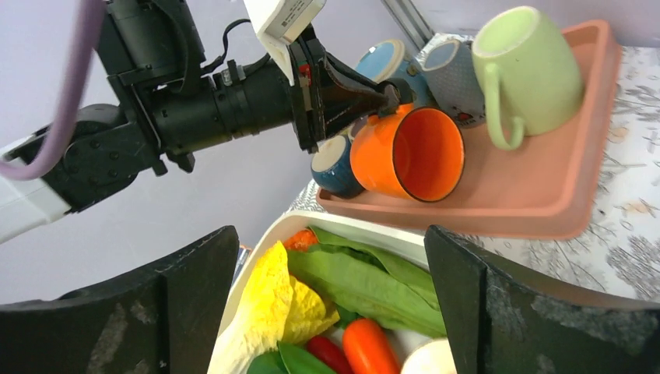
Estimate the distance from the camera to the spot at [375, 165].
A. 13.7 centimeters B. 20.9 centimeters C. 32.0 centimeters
C
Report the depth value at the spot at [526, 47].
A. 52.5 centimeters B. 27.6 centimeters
B
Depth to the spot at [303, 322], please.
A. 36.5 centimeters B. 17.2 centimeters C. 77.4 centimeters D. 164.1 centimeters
A
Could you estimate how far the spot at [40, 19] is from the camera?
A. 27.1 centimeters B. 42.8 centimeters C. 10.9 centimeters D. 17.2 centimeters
B
